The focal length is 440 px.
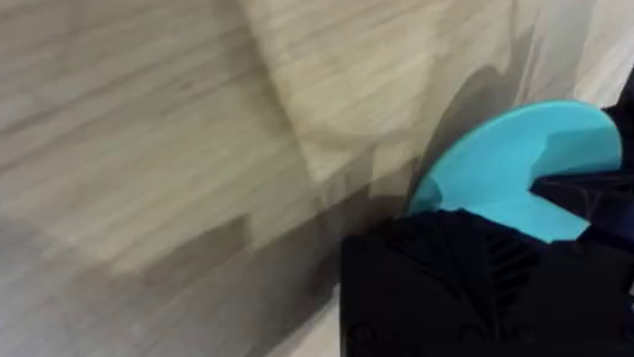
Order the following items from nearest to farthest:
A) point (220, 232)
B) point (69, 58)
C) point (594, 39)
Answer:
point (69, 58), point (220, 232), point (594, 39)

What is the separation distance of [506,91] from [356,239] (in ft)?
0.505

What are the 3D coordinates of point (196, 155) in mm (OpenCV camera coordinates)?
(-25, -5, 92)

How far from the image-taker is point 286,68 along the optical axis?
102 millimetres

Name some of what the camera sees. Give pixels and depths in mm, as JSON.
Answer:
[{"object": "plate", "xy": [503, 163], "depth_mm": 200}]

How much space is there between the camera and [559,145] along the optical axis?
204 millimetres

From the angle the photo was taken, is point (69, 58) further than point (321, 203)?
No

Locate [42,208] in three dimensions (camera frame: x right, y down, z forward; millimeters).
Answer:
(-44, 5, 72)

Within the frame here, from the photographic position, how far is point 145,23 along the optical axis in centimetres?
7.2

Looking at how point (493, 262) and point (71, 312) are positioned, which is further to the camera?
point (493, 262)

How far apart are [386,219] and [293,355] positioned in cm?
6.5

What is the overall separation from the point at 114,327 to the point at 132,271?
0.044 ft

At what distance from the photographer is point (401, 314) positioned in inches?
5.21

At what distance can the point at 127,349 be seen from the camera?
10.0 centimetres

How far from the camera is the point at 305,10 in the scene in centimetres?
9.9

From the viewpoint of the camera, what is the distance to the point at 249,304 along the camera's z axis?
5.17 inches

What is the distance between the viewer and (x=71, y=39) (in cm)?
6.5
